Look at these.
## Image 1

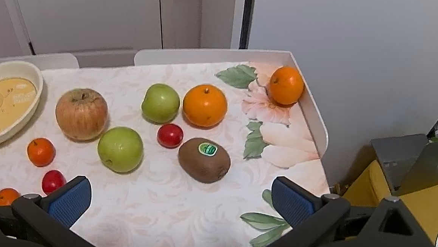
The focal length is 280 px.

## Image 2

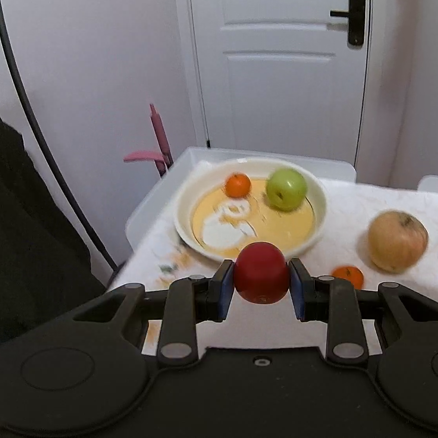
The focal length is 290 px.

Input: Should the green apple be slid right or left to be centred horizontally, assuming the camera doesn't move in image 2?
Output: Left.
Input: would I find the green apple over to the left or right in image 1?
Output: Left.
